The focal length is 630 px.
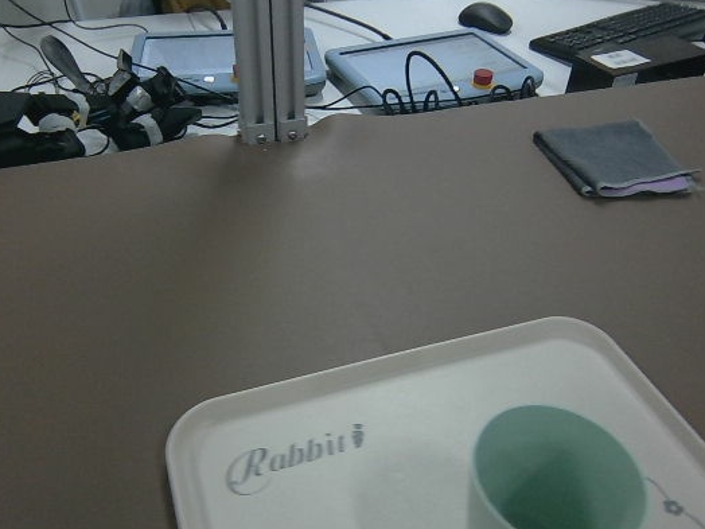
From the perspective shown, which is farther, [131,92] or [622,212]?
[131,92]

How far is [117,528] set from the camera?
0.333m

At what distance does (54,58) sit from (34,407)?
0.660m

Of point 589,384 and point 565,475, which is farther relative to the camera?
point 589,384

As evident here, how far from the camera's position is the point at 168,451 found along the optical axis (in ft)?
1.161

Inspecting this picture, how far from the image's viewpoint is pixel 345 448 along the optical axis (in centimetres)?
37.5

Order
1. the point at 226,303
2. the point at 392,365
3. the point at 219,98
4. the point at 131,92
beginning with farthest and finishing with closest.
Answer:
the point at 219,98 → the point at 131,92 → the point at 226,303 → the point at 392,365

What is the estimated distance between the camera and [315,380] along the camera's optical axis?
1.329ft

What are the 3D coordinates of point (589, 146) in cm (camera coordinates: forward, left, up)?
(64.7, -24.4, 12.2)

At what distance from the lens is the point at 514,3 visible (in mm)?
1355

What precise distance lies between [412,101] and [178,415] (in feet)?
1.833

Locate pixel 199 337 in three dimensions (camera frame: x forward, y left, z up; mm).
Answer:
(440, 108, -51)

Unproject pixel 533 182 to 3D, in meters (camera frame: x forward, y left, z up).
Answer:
(0.613, -0.176, 0.080)

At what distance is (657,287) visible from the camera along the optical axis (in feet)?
1.651

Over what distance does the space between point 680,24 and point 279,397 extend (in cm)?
116.3

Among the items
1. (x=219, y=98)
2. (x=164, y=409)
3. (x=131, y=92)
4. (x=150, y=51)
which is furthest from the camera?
(x=150, y=51)

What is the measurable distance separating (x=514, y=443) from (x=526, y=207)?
0.309 m

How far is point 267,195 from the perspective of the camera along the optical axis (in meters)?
0.574

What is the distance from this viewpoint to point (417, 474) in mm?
365

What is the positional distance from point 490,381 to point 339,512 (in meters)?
0.139

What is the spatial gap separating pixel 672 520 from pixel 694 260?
257 mm

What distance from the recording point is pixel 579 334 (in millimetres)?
451

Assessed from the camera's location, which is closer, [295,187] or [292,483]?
[292,483]
